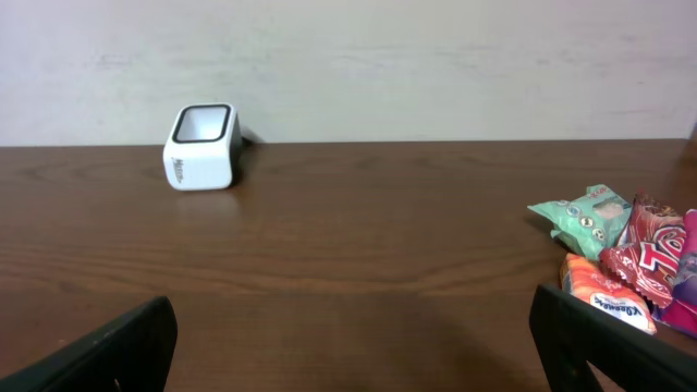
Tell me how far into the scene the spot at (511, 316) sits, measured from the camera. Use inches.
11.5
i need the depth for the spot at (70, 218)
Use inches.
17.2
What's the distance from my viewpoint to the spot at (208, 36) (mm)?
523
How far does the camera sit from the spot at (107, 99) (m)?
0.580
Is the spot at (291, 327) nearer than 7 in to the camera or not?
Nope
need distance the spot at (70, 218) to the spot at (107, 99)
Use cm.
24.1
